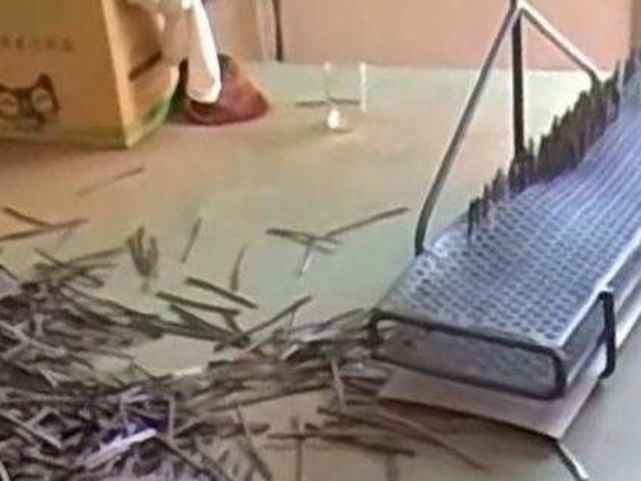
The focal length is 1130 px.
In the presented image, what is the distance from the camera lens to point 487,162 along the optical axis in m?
1.37

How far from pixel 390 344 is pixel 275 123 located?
2.272ft

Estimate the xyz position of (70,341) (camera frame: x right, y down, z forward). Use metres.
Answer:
(-0.219, 0.088, 0.982)

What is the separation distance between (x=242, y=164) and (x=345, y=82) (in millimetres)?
278

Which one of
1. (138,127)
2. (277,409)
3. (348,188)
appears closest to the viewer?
(277,409)

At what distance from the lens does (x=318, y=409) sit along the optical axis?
2.836 ft

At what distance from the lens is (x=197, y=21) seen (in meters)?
1.43

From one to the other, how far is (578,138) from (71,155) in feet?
2.33

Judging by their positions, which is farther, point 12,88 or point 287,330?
point 12,88

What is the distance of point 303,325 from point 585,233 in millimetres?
252

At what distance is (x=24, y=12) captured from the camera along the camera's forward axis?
1419 mm

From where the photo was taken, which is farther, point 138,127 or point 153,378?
point 138,127

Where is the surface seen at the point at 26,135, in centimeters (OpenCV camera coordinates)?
(-39.5, -14.1, 151.4)

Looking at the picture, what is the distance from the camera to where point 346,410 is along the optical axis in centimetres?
86.1

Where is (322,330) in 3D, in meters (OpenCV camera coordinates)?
(0.002, 0.077, 0.961)

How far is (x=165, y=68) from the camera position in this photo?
5.020 ft

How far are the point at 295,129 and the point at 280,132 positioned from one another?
0.068 feet

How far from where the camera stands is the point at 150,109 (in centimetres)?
156.6

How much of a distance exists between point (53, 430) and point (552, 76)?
795 mm

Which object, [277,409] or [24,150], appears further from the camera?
[24,150]

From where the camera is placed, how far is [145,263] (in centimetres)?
115.0

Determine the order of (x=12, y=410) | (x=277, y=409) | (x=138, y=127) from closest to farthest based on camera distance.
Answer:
(x=12, y=410) → (x=277, y=409) → (x=138, y=127)

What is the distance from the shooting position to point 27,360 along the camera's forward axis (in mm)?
836
